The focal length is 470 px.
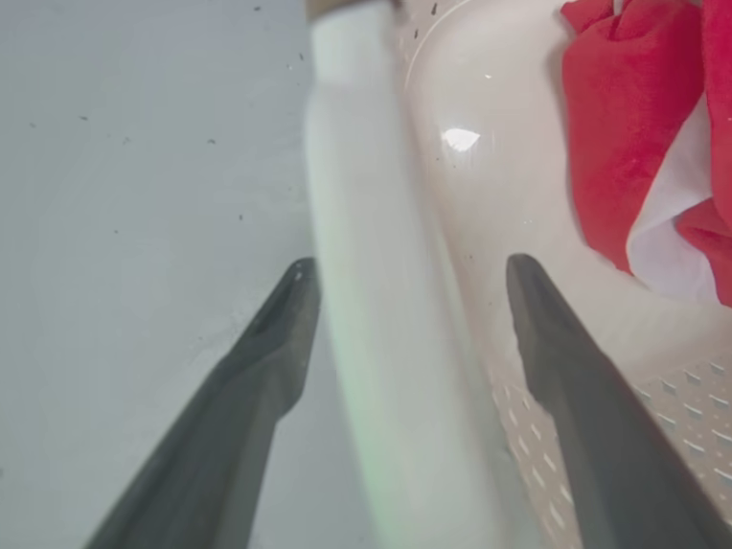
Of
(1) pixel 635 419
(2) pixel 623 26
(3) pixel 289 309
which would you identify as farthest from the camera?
(2) pixel 623 26

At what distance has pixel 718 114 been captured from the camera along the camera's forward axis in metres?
0.144

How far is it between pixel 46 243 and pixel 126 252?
0.037 meters

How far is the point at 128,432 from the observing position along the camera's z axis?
25.0 cm

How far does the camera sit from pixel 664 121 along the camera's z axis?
0.175m

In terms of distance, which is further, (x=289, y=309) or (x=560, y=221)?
(x=560, y=221)

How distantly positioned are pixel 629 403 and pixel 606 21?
18.5 cm

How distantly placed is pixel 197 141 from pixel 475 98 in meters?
0.133

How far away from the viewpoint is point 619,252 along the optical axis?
0.703 ft

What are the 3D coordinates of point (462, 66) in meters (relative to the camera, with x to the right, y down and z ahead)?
(0.047, -0.104, 0.224)

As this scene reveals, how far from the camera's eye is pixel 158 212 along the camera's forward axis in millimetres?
223

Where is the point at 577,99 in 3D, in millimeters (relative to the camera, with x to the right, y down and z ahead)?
(97, -81, 202)

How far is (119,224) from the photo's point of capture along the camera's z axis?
226 millimetres

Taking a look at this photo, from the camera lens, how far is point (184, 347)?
0.238 m

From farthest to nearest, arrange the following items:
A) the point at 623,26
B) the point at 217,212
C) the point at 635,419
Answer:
1. the point at 217,212
2. the point at 623,26
3. the point at 635,419

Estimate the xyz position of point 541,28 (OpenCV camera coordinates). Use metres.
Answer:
(0.086, -0.122, 0.215)

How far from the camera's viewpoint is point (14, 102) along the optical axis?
0.216 metres

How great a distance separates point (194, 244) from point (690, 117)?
21.8 cm

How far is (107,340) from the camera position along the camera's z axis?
0.239 meters

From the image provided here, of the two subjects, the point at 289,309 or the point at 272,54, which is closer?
the point at 289,309

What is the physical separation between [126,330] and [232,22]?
14.9 cm

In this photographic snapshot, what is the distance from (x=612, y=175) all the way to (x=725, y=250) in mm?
65

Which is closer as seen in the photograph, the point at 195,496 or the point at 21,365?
the point at 195,496
